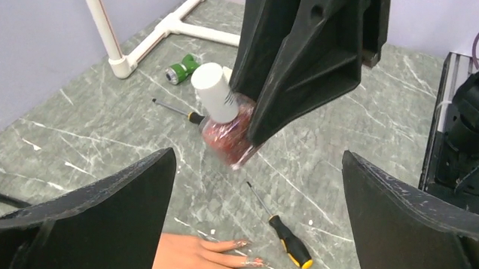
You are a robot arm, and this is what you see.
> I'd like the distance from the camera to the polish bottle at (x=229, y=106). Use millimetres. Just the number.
171
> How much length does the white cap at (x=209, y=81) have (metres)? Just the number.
0.033
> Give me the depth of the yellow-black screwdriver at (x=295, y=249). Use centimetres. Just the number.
42.9
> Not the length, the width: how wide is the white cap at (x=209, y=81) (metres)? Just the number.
0.015
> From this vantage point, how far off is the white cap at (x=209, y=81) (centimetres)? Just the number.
15.6
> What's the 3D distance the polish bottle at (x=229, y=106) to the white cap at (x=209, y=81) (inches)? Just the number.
0.8
